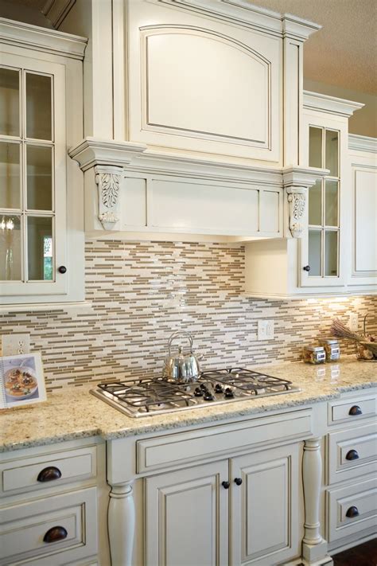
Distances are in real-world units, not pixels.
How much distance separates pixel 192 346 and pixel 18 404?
3.35ft

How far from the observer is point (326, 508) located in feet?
7.69

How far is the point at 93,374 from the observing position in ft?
7.59

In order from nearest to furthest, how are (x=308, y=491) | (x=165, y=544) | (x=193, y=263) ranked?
1. (x=165, y=544)
2. (x=308, y=491)
3. (x=193, y=263)

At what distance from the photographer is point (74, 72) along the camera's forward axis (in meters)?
2.03

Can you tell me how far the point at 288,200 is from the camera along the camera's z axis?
245 centimetres

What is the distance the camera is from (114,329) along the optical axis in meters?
2.37

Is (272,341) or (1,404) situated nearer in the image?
(1,404)

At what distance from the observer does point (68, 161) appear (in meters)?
2.02

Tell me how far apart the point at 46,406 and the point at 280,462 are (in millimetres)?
1065

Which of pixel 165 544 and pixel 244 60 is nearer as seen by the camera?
pixel 165 544

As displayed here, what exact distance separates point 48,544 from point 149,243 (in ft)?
4.62

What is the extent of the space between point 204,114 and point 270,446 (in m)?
1.56

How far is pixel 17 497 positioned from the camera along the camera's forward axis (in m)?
1.60

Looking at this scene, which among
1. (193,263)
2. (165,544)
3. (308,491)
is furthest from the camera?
(193,263)

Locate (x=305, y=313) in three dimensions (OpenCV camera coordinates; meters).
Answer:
(0.76, 0.20, 3.06)

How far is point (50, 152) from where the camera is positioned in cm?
199

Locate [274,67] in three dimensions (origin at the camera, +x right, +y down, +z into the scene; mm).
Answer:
(447, -1116, 2438)

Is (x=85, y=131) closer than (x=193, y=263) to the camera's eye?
Yes

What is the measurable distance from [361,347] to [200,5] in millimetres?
2209

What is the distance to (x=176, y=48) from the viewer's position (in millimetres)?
2152

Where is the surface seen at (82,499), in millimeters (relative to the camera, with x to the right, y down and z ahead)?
(-383, 780, 1697)

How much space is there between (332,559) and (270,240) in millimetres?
1663
